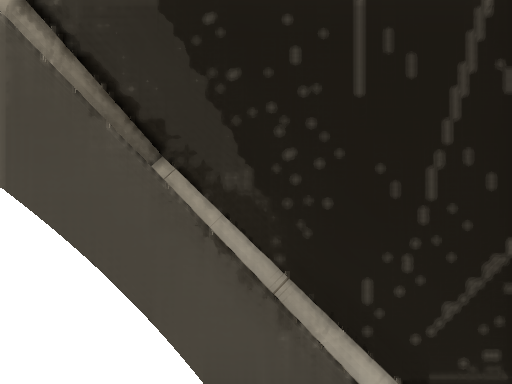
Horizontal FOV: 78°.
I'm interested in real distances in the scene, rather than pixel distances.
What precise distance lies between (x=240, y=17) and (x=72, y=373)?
1275 millimetres

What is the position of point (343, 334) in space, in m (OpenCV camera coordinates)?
(0.239, 0.389, 0.870)

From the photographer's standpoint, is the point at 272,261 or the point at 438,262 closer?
the point at 438,262

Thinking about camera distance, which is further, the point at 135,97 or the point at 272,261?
the point at 272,261

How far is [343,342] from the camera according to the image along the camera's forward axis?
0.860 meters

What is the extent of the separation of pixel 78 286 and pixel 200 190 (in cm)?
59.6

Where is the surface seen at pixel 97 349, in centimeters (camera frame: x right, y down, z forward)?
(-52.6, 52.3, 105.8)

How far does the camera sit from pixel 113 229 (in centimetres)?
2.7

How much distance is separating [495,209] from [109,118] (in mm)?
1298

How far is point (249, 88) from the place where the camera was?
0.550ft

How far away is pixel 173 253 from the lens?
4.3 cm

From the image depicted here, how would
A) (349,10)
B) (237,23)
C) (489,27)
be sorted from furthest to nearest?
1. (237,23)
2. (349,10)
3. (489,27)

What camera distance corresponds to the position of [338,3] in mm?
84

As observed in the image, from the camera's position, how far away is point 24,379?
1.079 m

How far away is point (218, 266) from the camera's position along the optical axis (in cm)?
8.8

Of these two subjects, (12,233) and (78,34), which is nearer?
(78,34)

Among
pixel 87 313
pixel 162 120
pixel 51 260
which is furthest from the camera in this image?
pixel 51 260

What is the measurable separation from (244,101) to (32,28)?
41.34 inches

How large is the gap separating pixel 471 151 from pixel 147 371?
1118mm

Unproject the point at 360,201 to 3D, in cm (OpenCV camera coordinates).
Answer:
(5.4, 0.5, 16.5)

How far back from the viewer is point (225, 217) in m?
1.179

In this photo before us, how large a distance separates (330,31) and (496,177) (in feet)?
0.202

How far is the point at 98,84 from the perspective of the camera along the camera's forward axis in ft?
3.639
